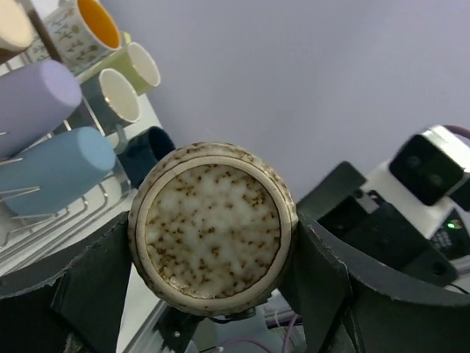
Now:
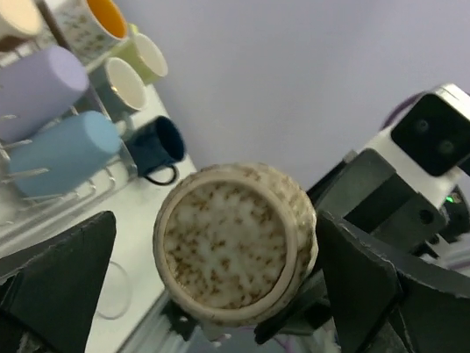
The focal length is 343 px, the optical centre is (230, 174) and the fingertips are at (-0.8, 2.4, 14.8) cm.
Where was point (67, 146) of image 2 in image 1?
[60, 164]
